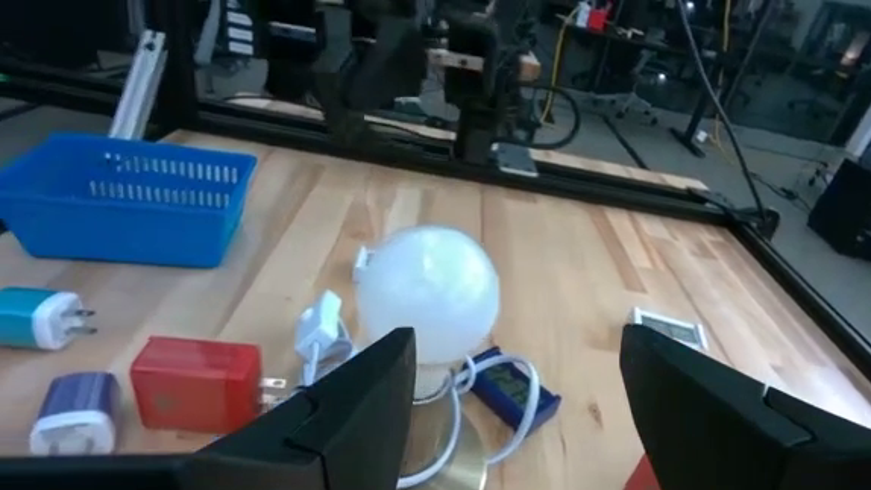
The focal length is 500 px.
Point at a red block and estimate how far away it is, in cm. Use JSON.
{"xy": [193, 376], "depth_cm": 24.7}
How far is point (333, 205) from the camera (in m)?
0.51
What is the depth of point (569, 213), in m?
0.62
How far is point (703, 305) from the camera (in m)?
0.50
